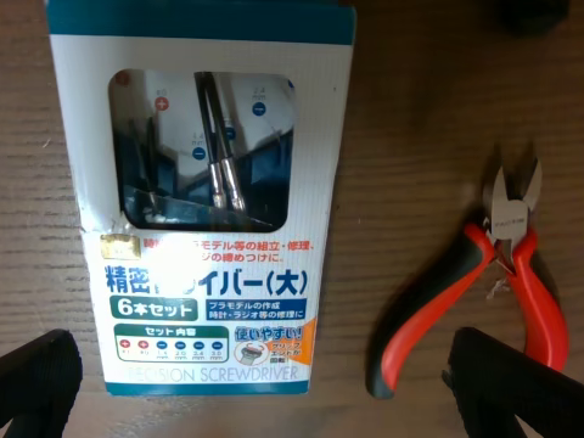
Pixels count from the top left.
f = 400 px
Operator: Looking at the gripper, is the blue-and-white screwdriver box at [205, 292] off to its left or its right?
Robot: Pretty sure it's left.
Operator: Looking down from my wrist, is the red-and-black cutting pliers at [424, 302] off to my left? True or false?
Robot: false
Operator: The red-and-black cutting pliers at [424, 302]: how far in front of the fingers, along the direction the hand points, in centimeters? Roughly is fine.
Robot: Close to 5 centimeters.
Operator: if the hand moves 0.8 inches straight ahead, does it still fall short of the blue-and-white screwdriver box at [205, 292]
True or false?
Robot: true
